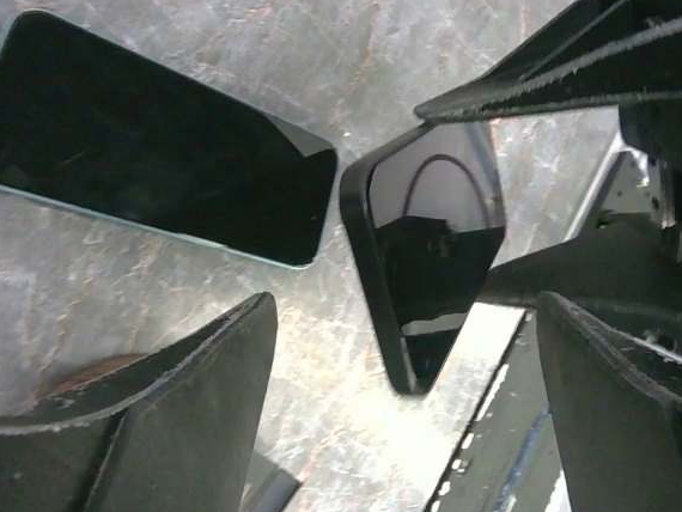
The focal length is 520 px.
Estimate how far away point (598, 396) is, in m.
0.094
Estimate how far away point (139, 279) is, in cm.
22.1
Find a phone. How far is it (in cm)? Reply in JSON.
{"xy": [98, 135], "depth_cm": 20.7}
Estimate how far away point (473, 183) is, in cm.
21.7
